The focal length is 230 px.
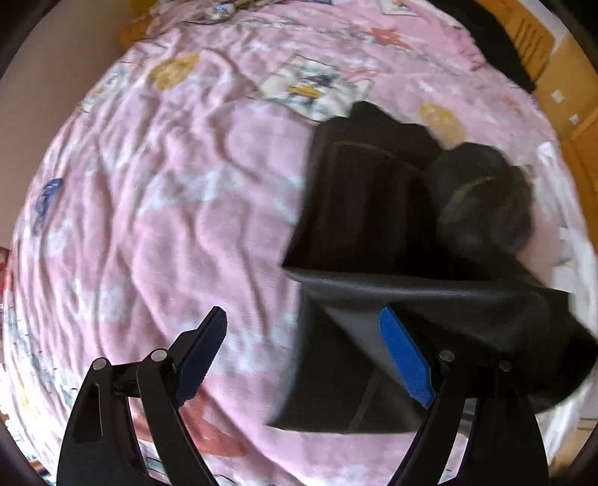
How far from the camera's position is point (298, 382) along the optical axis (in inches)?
5.95

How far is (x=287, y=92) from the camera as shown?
0.303m

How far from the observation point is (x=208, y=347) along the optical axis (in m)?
0.084

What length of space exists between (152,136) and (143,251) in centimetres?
17.9

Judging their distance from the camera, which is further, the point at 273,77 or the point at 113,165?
the point at 273,77

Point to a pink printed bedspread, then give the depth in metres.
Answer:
[168, 209], 0.229 metres

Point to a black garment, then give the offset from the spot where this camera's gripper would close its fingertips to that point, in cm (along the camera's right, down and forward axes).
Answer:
[373,209], offset (6.5, -6.7, 6.5)

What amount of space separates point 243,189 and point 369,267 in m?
0.158

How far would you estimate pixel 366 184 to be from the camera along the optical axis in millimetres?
200

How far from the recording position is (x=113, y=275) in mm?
203

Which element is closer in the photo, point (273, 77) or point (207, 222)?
point (207, 222)

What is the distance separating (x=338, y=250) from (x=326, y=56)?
42.3cm

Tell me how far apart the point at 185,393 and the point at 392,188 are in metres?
0.218

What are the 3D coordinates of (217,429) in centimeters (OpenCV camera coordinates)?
(-8.8, 19.4, 16.8)

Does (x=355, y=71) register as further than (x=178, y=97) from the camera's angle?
Yes

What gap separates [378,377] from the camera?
0.160 meters

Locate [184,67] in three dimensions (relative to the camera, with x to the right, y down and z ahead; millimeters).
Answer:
(-239, -363, 312)

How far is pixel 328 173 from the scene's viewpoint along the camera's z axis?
199 millimetres

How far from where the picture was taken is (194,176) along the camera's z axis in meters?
0.242
